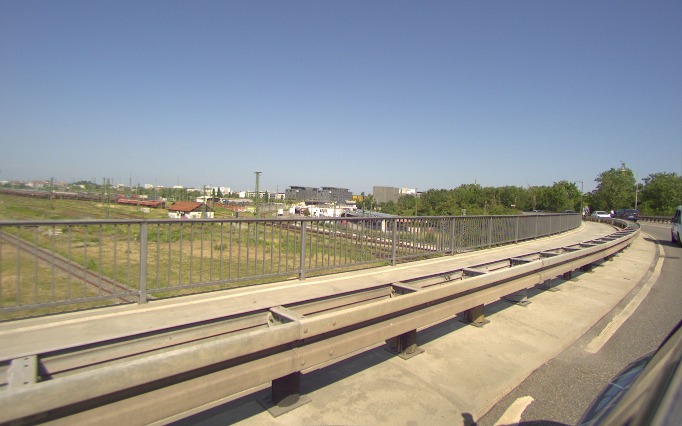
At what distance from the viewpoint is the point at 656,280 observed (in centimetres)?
751

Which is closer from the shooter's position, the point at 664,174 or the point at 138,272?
the point at 138,272

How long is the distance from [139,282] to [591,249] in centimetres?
4105

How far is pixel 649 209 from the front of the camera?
202 ft

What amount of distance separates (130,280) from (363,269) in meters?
28.3

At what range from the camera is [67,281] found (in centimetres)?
3716

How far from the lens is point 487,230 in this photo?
1040 cm

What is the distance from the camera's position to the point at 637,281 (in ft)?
23.2

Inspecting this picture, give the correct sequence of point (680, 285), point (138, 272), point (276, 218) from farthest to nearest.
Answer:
point (138, 272), point (680, 285), point (276, 218)

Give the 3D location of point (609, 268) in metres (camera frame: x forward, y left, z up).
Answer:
(8.22, -6.37, -1.33)

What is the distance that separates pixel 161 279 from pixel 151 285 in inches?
79.8

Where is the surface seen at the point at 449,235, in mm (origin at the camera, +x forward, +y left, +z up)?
(8832, -2837, -652)

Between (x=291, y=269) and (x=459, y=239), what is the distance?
39639mm

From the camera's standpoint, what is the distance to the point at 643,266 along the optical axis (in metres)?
8.88

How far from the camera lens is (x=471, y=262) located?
26.3ft

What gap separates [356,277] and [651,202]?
186 feet

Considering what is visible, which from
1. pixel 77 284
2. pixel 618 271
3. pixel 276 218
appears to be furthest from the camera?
pixel 77 284

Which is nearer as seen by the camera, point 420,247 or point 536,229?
point 420,247

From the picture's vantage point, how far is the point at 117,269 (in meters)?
44.1

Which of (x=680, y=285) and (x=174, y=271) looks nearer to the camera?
(x=680, y=285)

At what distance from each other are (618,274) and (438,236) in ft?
12.4

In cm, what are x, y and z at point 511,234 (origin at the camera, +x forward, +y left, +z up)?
(1181, -587, -82)

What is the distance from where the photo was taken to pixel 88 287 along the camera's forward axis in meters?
35.2
